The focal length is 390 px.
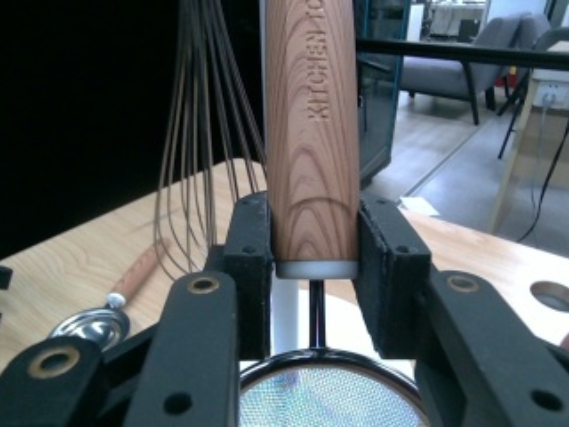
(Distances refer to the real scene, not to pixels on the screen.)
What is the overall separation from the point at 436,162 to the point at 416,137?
43.1 centimetres

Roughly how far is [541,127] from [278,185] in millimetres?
1514

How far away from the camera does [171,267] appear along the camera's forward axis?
455 mm

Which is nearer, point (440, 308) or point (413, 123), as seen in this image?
point (440, 308)

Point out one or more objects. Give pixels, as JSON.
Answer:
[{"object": "mesh strainer", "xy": [326, 395]}]

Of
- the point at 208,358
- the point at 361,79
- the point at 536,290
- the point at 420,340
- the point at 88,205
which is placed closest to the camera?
the point at 208,358

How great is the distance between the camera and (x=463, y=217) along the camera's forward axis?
5.803ft

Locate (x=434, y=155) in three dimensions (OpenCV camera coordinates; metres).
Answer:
(0.941, -0.362, 2.405)

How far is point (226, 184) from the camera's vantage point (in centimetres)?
64.7

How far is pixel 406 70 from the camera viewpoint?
115.03 inches

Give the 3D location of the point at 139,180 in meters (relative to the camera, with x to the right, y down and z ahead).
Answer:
(-0.489, -0.111, 1.309)

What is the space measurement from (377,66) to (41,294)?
4.570 ft

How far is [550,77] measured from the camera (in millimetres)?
1217

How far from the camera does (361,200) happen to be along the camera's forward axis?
0.10 metres

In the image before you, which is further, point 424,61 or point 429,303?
point 424,61

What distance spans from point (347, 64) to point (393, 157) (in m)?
2.42

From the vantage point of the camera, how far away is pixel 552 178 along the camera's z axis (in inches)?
53.09

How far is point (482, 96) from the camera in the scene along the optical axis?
3.22 m
